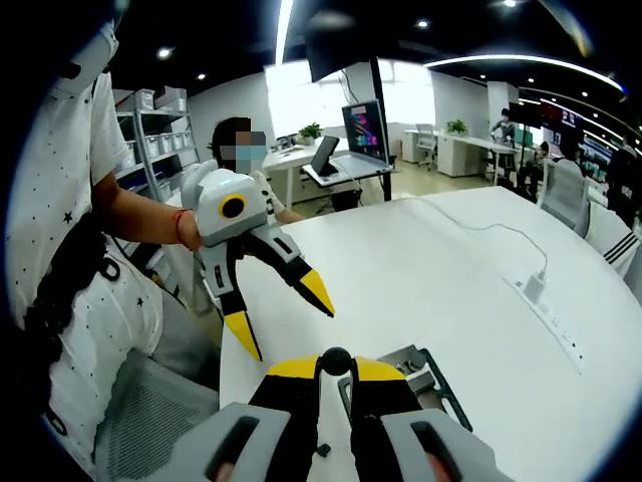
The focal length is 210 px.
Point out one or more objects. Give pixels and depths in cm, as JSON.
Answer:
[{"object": "open laptop", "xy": [366, 130], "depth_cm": 68.6}]

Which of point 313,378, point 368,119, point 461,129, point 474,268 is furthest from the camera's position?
point 461,129

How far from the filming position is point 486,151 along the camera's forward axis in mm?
2641

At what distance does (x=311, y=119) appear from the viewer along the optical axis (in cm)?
361.1

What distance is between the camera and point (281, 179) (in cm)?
221.3

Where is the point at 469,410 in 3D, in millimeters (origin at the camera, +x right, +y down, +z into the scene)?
(184, 203, 176)

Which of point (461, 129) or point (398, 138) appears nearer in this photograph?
point (461, 129)

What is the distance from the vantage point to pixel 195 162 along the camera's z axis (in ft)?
8.222

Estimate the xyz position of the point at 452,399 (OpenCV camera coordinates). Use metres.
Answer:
(0.159, 0.186, 0.194)

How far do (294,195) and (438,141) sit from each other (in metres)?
2.528

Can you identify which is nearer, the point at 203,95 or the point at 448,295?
the point at 448,295

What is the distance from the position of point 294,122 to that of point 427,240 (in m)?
4.137

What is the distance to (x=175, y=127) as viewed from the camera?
2.035 meters

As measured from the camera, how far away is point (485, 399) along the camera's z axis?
0.589 feet

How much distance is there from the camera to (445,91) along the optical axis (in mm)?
3253

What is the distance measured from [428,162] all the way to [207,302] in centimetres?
393.8

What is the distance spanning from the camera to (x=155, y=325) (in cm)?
21.3

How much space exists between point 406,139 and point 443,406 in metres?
4.350
